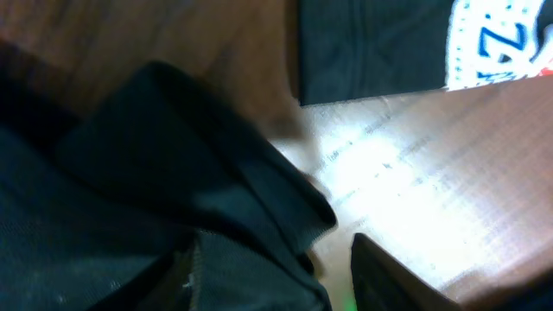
Input: Say the move that gets the fingers lined up with the garment at <384, 47>.
Output: Shift 0.034 m to the right and 0.065 m up.
Input: how far from the dark cloth at <168, 184> are the gripper tips right now
Output: Roughly 0.043 m.
